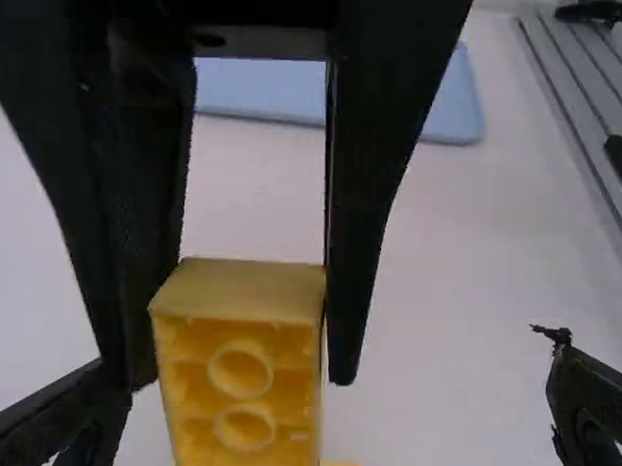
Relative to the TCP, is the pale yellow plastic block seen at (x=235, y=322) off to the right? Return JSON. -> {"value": false}
